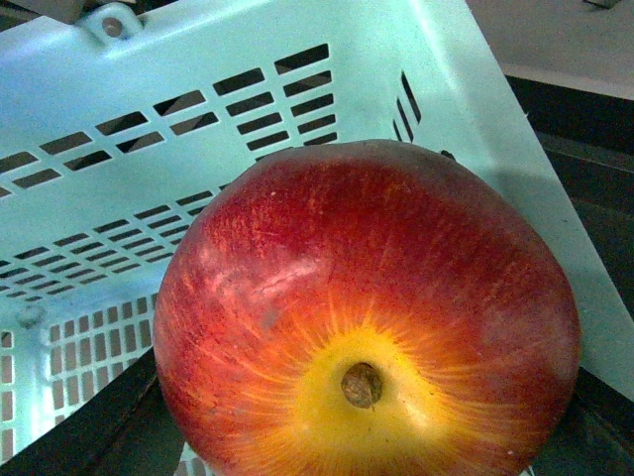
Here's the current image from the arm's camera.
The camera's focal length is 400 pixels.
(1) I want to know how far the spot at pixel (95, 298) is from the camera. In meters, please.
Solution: Approximately 0.321 meters.
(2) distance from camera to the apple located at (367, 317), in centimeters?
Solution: Approximately 6.1 centimeters.
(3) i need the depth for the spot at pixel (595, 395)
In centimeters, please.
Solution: Approximately 7.1 centimeters.
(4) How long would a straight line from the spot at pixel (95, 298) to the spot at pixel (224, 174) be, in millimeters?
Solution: Approximately 174 millimeters.
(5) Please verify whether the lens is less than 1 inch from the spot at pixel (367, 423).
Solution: No.
